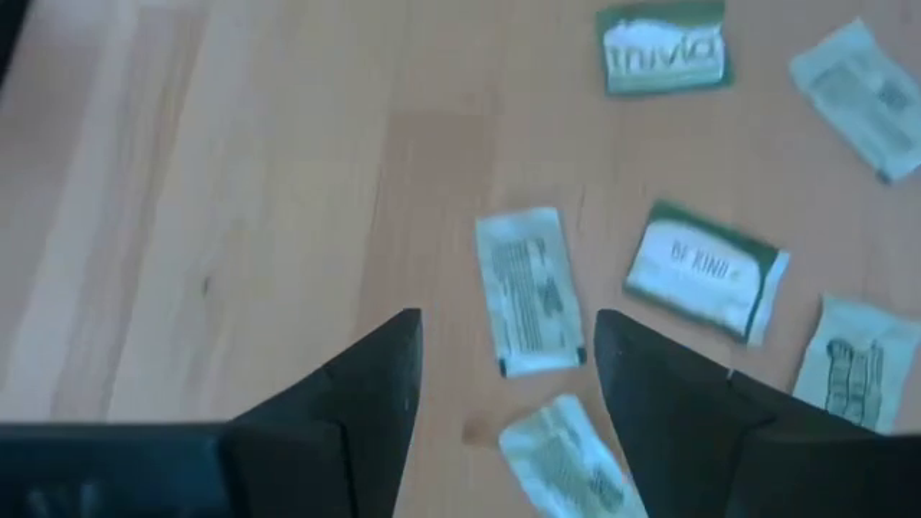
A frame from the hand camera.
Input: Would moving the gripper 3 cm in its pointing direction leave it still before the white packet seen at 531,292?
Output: yes
